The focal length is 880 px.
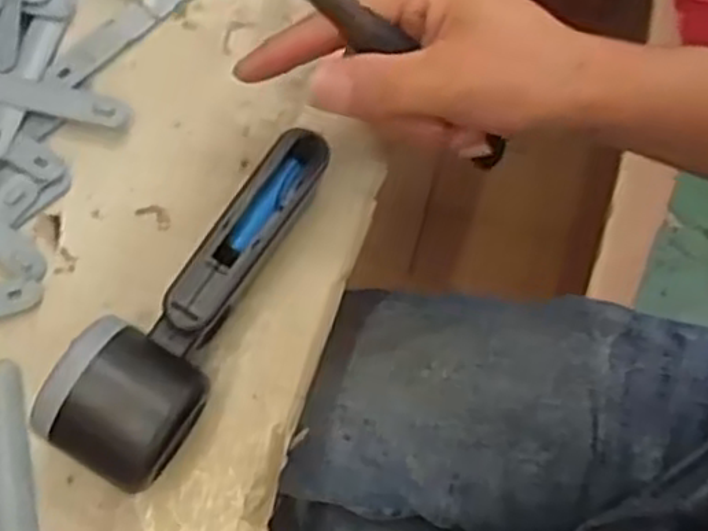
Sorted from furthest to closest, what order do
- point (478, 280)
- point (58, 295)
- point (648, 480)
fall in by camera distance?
point (478, 280)
point (648, 480)
point (58, 295)

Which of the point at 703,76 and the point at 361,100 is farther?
the point at 703,76

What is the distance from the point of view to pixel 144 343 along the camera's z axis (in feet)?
1.16

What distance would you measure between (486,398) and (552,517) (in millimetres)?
81

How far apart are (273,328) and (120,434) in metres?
0.09

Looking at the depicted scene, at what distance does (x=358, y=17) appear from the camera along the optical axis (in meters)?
0.35

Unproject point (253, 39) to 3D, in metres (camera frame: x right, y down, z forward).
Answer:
(-0.049, -0.109, 0.429)

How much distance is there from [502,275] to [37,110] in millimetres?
772

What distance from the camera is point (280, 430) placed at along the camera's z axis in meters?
0.38

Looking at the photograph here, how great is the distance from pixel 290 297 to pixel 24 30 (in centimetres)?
17.9

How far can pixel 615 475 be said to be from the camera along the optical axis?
1.612 ft

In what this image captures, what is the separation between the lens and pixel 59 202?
0.40 meters

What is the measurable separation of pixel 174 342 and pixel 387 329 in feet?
0.56

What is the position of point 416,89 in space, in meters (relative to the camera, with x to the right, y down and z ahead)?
(0.024, -0.069, 0.354)

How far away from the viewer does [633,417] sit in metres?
0.49

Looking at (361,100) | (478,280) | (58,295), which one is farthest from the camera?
(478,280)

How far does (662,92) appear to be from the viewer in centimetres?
39.4

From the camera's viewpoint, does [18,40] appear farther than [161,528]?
Yes

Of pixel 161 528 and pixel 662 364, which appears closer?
pixel 161 528

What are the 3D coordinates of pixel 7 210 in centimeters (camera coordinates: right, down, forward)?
(-15.6, -2.5, 38.6)

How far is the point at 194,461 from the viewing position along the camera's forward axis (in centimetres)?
37.9

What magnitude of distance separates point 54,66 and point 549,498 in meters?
0.35

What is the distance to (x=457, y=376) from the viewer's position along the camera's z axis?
488mm
